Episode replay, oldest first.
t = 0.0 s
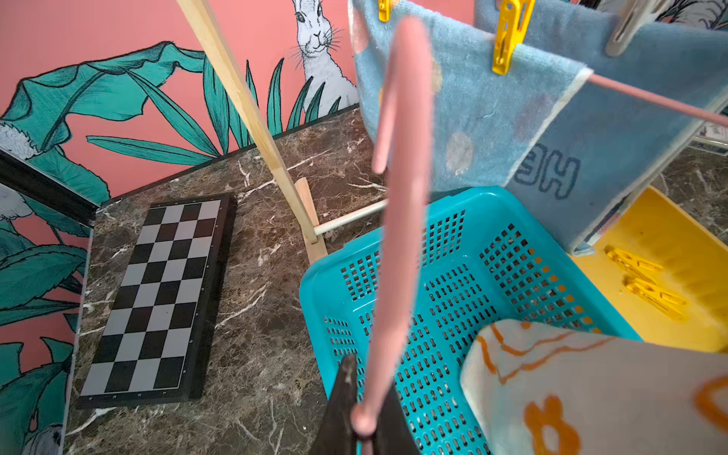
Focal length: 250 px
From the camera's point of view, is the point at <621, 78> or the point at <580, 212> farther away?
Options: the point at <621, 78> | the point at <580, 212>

the point at <580, 212>

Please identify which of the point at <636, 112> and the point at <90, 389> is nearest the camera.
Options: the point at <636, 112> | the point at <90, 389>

the point at <636, 112>

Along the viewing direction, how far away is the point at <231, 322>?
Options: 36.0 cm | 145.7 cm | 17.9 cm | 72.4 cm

36.0 cm

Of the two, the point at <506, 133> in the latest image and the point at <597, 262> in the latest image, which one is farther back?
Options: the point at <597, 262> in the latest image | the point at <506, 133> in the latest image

the point at <597, 262> in the latest image

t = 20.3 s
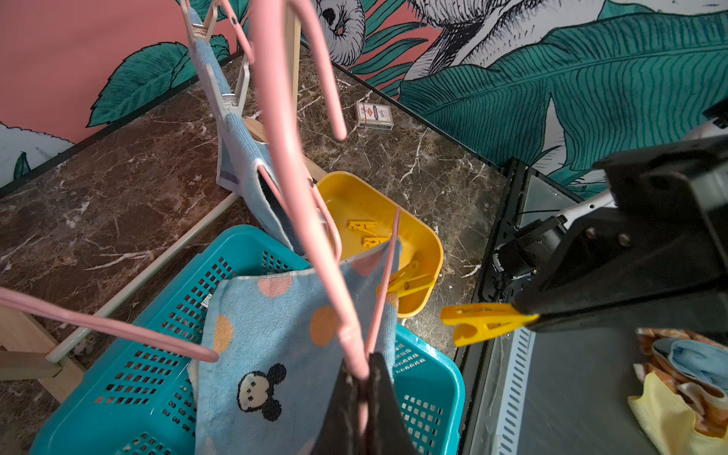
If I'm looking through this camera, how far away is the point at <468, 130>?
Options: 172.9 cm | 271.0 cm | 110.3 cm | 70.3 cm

70.3 cm

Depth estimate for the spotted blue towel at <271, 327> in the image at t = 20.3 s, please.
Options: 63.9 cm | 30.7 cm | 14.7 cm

30.7 cm

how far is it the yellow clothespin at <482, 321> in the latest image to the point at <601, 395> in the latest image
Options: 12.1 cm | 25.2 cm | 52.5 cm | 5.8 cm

52.5 cm

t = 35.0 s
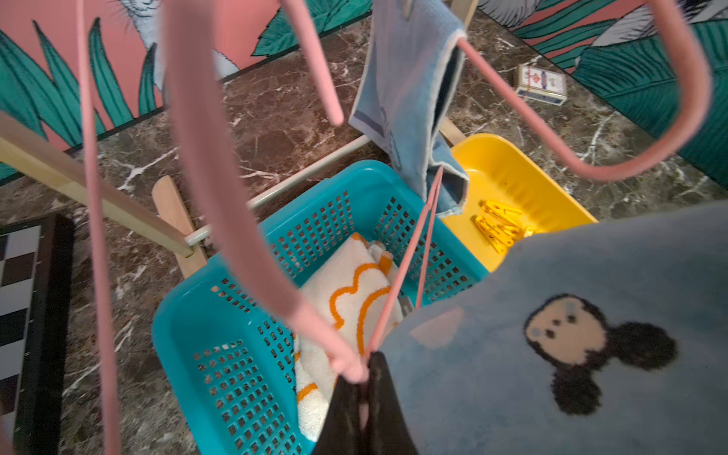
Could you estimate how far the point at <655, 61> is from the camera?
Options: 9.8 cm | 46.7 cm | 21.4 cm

46.7 cm

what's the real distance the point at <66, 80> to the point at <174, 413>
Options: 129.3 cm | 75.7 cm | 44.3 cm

44.3 cm

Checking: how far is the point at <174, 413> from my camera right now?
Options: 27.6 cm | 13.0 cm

27.6 cm

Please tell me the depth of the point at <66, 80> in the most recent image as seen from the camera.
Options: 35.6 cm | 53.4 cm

35.6 cm

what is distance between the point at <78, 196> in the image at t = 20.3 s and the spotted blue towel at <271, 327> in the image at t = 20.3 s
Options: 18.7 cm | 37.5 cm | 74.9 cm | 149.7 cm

37.5 cm

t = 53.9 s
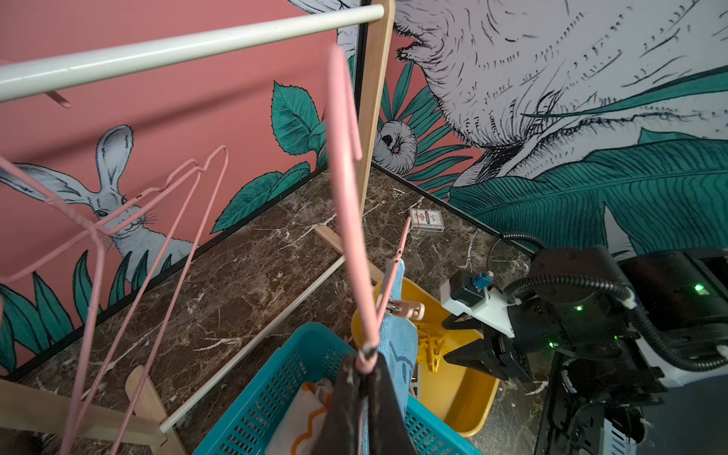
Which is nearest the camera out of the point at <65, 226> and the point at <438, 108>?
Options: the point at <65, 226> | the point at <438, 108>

the point at <65, 226>

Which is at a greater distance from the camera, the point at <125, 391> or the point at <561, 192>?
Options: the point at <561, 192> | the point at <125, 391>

the point at <561, 192>

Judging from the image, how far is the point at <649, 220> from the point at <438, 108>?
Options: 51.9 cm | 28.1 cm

51.9 cm

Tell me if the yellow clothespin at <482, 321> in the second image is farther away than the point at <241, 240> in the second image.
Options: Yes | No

No

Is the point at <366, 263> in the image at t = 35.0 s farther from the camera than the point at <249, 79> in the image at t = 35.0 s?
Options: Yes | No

No

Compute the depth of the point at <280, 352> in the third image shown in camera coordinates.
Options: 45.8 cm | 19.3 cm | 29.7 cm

29.7 cm

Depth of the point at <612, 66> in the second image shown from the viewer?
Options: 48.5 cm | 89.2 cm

48.5 cm

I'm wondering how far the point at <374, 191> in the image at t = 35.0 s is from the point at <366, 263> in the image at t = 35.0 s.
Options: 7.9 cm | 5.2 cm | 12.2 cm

7.9 cm

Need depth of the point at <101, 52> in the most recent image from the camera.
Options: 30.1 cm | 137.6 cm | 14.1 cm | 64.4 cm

14.1 cm

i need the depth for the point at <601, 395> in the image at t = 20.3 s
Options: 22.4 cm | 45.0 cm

45.0 cm

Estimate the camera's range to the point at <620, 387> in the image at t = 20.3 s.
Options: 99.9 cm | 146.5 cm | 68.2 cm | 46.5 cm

46.5 cm

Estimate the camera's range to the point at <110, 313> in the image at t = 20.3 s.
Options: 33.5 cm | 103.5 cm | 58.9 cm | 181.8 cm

33.5 cm

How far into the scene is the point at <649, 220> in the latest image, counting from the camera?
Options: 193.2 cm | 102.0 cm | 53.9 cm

53.9 cm

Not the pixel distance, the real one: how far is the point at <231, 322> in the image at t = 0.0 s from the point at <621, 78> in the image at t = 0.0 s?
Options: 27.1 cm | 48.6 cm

48.6 cm

